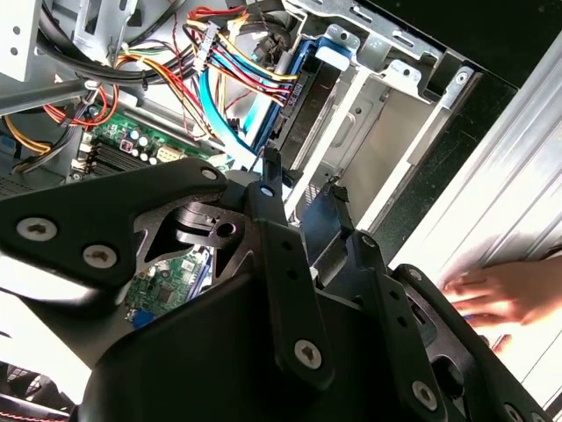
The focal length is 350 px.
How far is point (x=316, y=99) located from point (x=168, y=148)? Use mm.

Somewhere around 202 mm.

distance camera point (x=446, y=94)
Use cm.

About 16.9 cm.

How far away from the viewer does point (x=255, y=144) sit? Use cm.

That's 20.0 cm.

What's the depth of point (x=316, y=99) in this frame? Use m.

Roughly 0.186 m.

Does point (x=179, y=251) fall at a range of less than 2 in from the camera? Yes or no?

no

